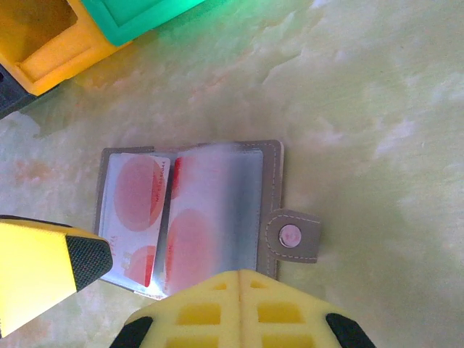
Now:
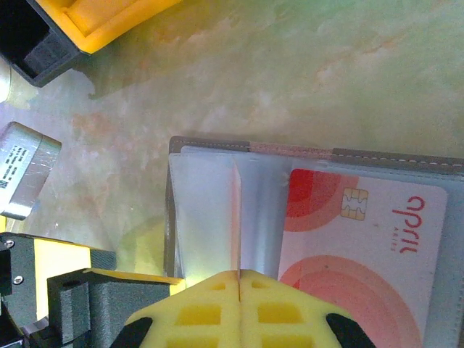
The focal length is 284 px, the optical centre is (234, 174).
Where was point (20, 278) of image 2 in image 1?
out of view
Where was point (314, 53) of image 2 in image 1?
[185, 88]
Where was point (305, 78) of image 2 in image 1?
[181, 103]
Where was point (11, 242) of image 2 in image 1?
out of view
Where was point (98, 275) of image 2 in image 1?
moved
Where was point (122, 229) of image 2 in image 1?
hidden
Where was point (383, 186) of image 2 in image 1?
[216, 156]
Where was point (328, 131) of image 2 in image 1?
[194, 133]
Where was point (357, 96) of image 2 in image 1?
[208, 110]
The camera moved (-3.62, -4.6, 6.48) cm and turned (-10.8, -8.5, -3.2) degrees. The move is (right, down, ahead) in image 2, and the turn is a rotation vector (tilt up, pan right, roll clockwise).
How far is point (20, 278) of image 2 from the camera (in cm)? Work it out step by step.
Same point in image 1: out of view, so can't triangulate
Depth ≈ 18.7 cm
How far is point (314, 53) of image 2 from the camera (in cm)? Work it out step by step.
Same point in image 1: (185, 88)
Lens distortion: small
Corrected for the turn = (185, 88) rotated by (10.8, 8.5, 3.2) degrees = (232, 25)
Shift in x = 232 − 314 = -82 px
Pixels from centre = 232 − 234 = -2 px
Depth = (focal length × move right − pixels from centre × move ahead) / shift = (284 × (-3.62) − (-2) × 6.48) / (-82) = (-1028.08 − (-12.96)) / (-82) = -1015.12 / (-82) = 12.4 cm
